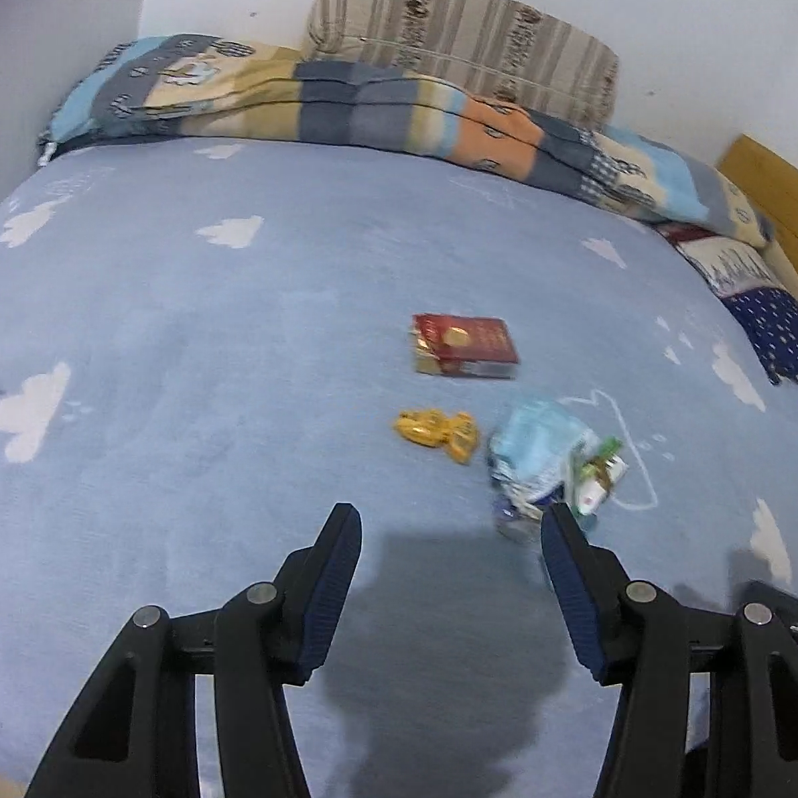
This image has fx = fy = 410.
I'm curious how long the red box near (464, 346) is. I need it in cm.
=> 8.9 centimeters
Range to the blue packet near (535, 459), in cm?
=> 25.5 centimeters
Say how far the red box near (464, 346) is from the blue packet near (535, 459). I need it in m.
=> 0.123 meters
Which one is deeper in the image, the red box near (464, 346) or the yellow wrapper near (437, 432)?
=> the red box
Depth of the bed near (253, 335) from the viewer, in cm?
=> 30.7 centimeters
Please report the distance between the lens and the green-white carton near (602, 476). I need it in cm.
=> 30.3 centimeters
